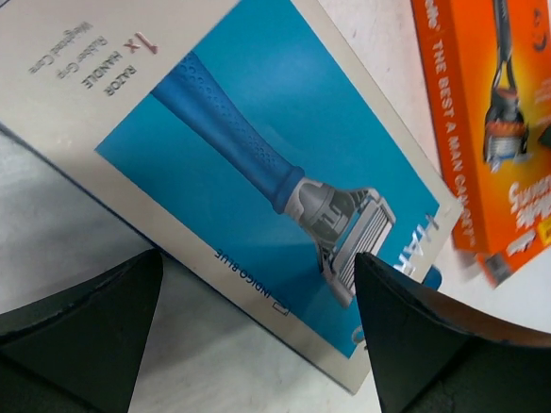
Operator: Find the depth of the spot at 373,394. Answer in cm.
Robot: 21.7 cm
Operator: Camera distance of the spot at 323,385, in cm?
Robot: 19.8 cm
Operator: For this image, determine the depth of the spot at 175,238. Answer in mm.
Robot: 124 mm
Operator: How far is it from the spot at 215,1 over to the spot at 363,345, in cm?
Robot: 15.5 cm
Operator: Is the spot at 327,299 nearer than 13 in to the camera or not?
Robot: yes
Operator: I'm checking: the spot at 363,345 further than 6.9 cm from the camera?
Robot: yes
